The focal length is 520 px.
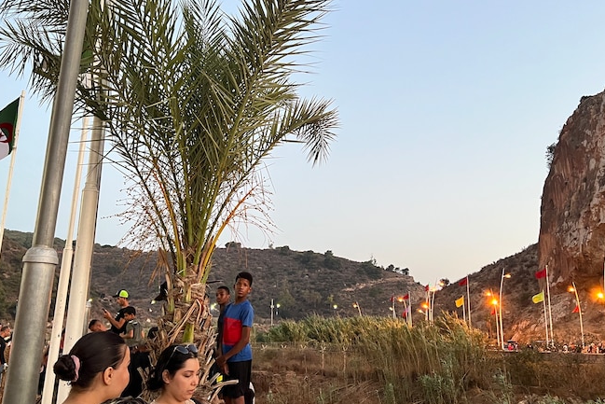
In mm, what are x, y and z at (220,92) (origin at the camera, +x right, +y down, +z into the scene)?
(-794, -1059, 5142)

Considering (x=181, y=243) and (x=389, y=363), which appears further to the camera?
(x=389, y=363)

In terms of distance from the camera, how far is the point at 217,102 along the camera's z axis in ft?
17.2

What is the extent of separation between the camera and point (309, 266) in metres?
66.4

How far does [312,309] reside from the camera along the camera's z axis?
53.0 meters

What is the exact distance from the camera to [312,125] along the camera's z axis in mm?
6616

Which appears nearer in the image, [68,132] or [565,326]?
[68,132]

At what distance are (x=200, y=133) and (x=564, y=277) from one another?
30.9 metres

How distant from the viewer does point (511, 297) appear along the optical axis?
1387 inches

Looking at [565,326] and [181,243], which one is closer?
[181,243]

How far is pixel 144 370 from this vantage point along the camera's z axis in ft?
16.3

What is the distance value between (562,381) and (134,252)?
306 inches

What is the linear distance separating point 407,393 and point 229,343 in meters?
6.06

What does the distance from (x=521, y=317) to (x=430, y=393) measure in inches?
984

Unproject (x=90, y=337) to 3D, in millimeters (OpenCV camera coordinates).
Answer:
(-951, 609, 2395)

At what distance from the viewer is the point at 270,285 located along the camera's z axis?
59345 millimetres

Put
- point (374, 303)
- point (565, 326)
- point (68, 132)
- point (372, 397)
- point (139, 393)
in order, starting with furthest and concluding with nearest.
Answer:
1. point (374, 303)
2. point (565, 326)
3. point (372, 397)
4. point (139, 393)
5. point (68, 132)

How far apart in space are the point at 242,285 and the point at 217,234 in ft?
1.96

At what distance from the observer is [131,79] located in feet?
17.0

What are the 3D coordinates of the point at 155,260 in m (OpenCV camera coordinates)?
(-1.71, 0.68, 6.17)

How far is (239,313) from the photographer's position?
550 centimetres

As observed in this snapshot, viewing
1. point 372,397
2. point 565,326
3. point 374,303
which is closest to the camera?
point 372,397

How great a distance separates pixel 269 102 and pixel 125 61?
1444mm
